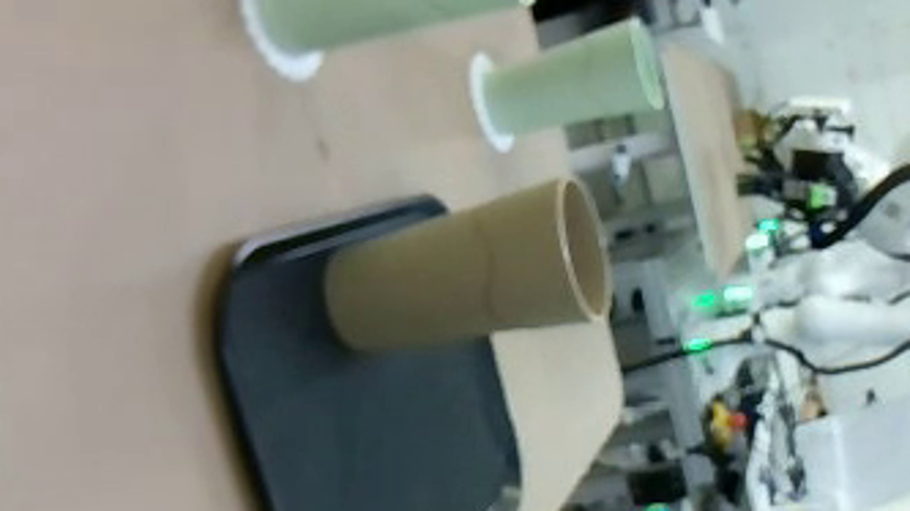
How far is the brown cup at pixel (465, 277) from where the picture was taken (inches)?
21.9 in

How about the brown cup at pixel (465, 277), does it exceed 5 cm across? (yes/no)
yes

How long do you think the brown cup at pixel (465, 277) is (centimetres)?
17.2 cm

